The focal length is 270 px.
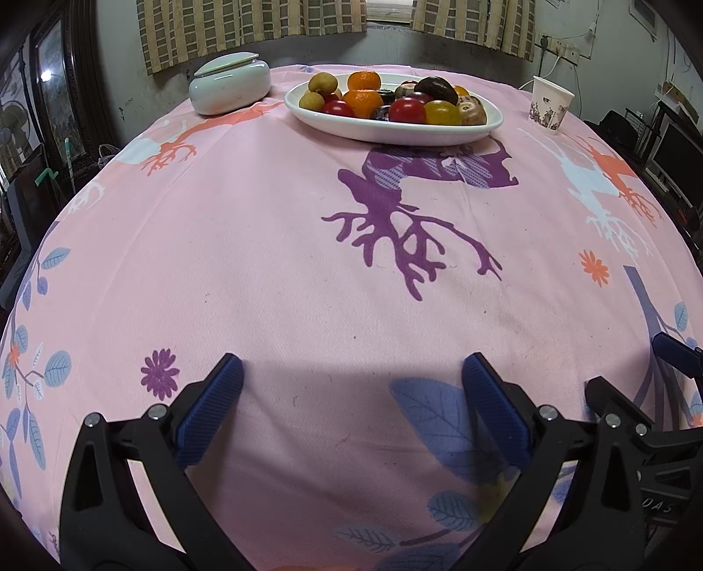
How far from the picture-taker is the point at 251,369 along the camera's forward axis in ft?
0.361

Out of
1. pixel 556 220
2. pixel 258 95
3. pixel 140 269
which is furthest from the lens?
pixel 258 95

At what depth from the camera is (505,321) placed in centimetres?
12.2

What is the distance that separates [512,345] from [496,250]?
0.208 ft

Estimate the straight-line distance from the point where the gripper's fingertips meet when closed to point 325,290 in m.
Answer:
0.032

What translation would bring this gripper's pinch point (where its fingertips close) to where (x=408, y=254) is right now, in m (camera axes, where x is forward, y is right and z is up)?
(0.018, 0.032, 0.048)

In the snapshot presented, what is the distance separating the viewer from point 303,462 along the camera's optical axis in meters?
0.086

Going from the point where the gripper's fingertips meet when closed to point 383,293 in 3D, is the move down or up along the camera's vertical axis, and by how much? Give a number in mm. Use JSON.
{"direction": "up", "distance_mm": 28}

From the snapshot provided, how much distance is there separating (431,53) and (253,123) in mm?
909

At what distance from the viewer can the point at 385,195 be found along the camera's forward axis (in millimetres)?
180

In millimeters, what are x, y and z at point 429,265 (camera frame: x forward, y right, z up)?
(144, 42, 7)

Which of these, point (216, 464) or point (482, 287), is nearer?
point (216, 464)

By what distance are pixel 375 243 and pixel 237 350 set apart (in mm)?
94

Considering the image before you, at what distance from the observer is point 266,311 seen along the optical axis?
0.128 metres

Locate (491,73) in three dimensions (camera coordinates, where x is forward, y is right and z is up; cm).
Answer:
(73.7, 55.6, 81.9)

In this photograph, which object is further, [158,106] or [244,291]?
[158,106]

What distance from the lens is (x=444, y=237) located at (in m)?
0.156

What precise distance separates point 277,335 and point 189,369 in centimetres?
4.9

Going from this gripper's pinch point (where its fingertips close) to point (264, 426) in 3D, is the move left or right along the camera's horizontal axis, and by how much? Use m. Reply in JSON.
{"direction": "left", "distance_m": 0.035}

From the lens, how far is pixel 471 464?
0.274ft

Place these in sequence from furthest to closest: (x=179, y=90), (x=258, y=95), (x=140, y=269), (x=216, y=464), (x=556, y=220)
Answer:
(x=179, y=90), (x=258, y=95), (x=556, y=220), (x=140, y=269), (x=216, y=464)

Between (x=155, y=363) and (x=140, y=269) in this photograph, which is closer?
(x=155, y=363)

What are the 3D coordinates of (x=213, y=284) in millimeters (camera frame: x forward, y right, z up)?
(137, -77, -3)

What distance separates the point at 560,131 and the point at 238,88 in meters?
0.530

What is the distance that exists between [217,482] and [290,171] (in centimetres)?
21.0

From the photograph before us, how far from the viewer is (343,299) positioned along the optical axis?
132 millimetres

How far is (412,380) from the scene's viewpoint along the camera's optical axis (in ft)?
0.354
